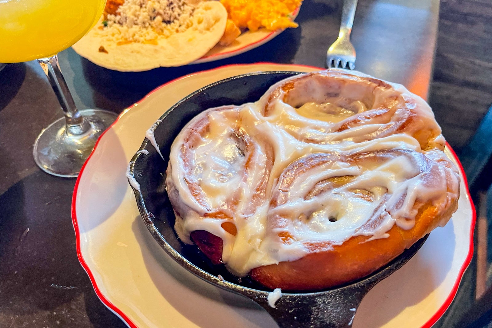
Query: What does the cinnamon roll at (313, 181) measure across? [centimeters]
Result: About 15.2 cm, judging by the image.
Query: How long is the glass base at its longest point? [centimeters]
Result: I make the glass base about 7.1 cm.
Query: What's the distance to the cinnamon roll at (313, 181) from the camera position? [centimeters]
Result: That's 24.9 cm.
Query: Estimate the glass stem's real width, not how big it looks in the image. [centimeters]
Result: It measures about 1.1 cm.
